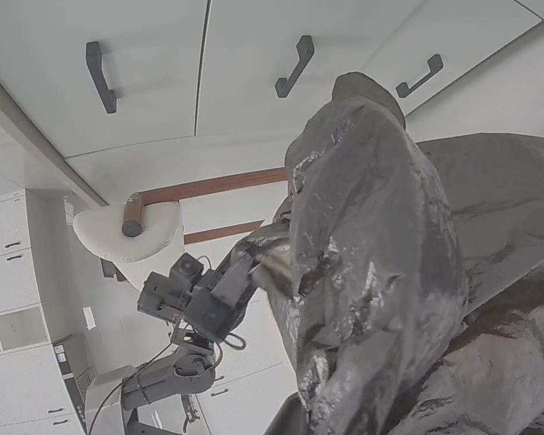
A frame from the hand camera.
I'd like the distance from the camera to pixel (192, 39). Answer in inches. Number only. 11.0
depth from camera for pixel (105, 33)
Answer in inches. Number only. 9.3
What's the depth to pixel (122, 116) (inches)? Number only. 15.1
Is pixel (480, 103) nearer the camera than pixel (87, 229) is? nope
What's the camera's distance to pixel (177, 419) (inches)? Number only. 66.1
